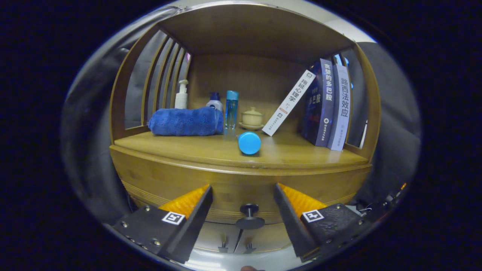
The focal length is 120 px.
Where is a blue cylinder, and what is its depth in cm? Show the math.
Position in the image: (249, 143)
Edges: (238, 143), (261, 143)
Size in pixels = 261 - 238 = 23 px
Actual size ≈ 3.0 cm
Distance = focal length · actual size / size in pixels = 120 · 3.0 / 23 = 15.7 cm
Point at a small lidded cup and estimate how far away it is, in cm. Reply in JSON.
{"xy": [252, 118], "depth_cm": 37.1}
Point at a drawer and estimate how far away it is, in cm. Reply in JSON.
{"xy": [241, 188], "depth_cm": 13.8}
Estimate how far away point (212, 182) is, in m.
0.135
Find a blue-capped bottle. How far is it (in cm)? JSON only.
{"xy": [214, 101], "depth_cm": 39.9}
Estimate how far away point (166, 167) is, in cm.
13.0
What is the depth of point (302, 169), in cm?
14.8
